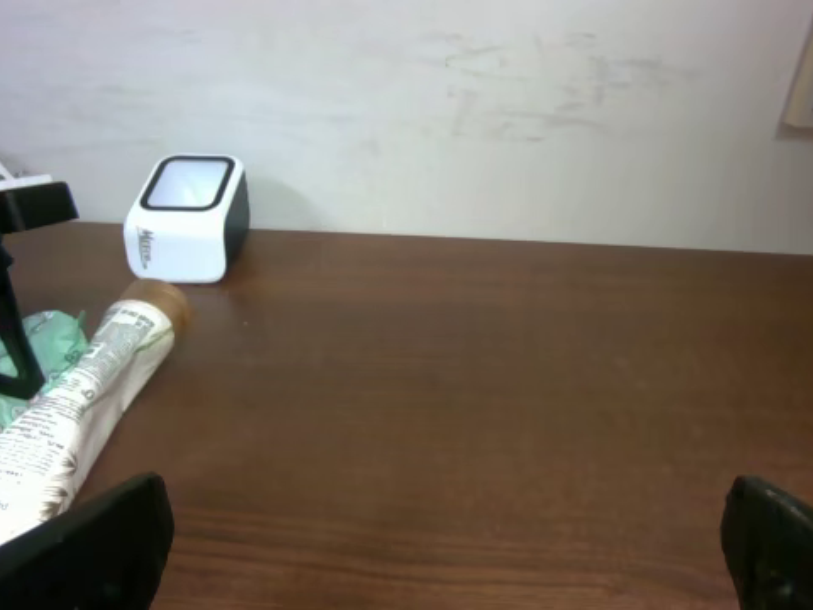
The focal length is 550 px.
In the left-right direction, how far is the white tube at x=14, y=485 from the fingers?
Roughly 208 millimeters to the left for the white tube at x=14, y=485.
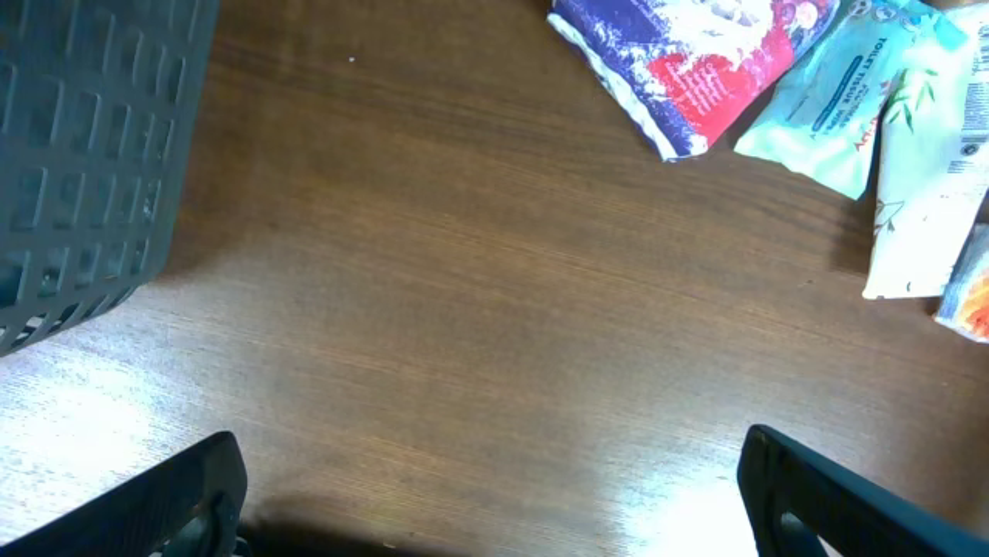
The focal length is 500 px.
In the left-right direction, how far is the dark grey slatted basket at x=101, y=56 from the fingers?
Roughly 181 millimeters to the left for the dark grey slatted basket at x=101, y=56.
